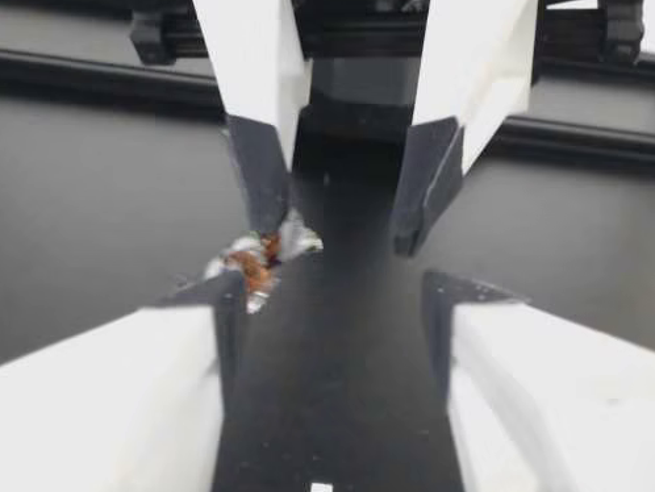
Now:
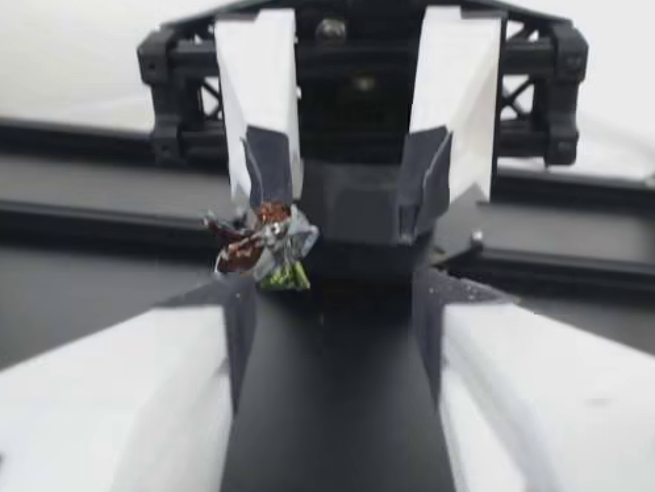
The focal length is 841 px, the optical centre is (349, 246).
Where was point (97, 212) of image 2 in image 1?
[92, 63]
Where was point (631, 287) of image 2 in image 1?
[650, 160]
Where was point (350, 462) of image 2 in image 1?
[355, 320]
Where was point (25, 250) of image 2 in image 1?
[16, 101]
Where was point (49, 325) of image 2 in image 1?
[42, 176]
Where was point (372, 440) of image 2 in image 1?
[378, 299]
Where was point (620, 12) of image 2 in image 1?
out of view
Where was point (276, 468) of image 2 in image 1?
[278, 324]
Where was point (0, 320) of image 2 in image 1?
out of view
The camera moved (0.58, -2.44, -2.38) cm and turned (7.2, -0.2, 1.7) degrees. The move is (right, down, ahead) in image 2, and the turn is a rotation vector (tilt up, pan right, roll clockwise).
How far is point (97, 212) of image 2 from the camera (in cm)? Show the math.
Match in image 1: (92, 63)
Lens distortion: small
With the camera's turn undone = (92, 63) rotated by (-7.2, 0.2, -1.7) degrees = (96, 179)
Disparity in y = 179 − 212 = -33 px
Pixels from centre = 179 − 246 = -67 px
Depth = (focal length × move down − pixels from centre × move ahead) ÷ disparity = (841 × (-2.44) − (-67) × (-2.38)) ÷ (-33) = (-2052.04 − 159.46) ÷ (-33) = -2211.5 ÷ (-33) = 67.0 cm
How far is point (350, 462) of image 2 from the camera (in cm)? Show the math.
Match in image 1: (355, 320)
Lens distortion: small
With the camera's turn undone = (355, 320) rotated by (-7.2, 0.2, -1.7) degrees = (362, 428)
Disparity in y = 428 − 462 = -34 px
Pixels from centre = 428 − 246 = 182 px
Depth = (focal length × move down − pixels from centre × move ahead) ÷ disparity = (841 × (-2.44) − 182 × (-2.38)) ÷ (-34) = (-2052.04 − (-433.16)) ÷ (-34) = -1618.88 ÷ (-34) = 47.6 cm
